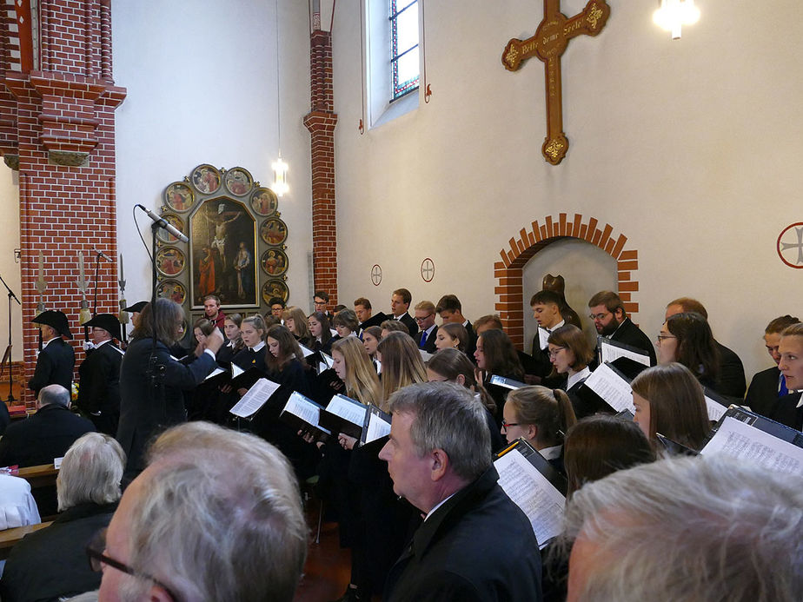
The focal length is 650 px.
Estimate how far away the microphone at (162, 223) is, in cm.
443.2
